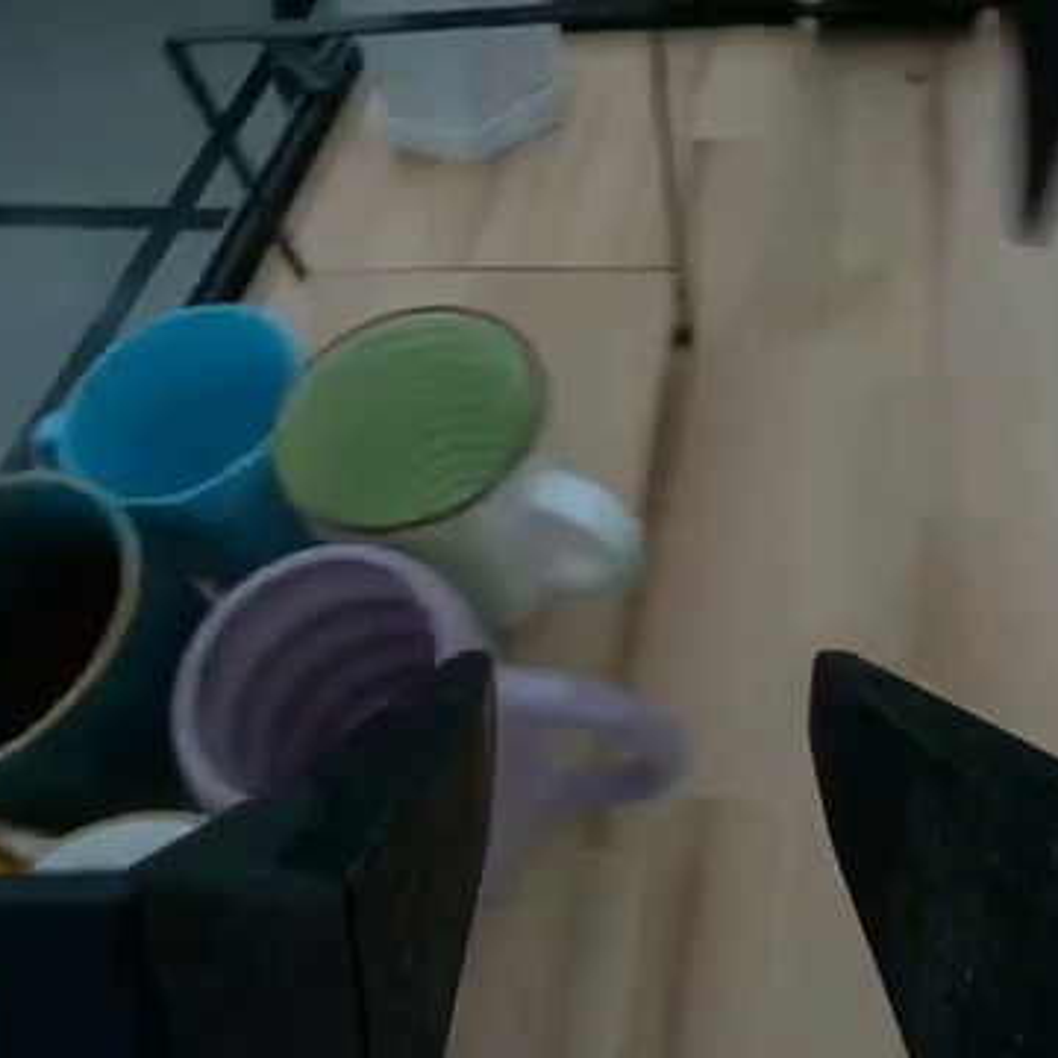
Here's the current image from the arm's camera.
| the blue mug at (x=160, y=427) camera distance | 36 cm |
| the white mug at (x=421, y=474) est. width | 7 cm |
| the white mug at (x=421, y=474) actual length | 12 cm |
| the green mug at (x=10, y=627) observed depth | 32 cm |
